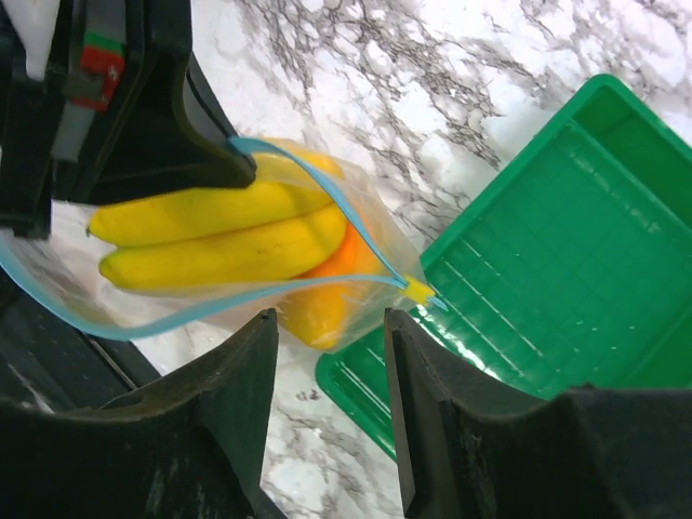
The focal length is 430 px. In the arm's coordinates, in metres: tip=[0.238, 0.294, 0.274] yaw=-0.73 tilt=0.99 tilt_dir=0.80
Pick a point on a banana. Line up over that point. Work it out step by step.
Banana: pixel (275, 251)
Going straight down, the gripper lands at: (332, 316)
Error right in the image: about -0.033 m
Error up in the image: about 0.038 m
Image right, in the arm's axes = (cos(yaw), sin(yaw)) = (cos(-0.73), sin(-0.73)) = (0.745, -0.667)
Image up, in the arm's axes = (-sin(yaw), cos(yaw)) = (0.667, 0.745)
Move = error right * image right + error up * image up = -0.033 * (0.745, -0.667) + 0.038 * (0.667, 0.745) = (0.001, 0.050) m
Goal = tip + move = (0.238, 0.294) + (0.001, 0.050) = (0.239, 0.344) m
Length of the move = sqrt(0.001^2 + 0.050^2) = 0.050 m
Lined up before moving (within 0.02 m)? 0.050 >= 0.02, so no
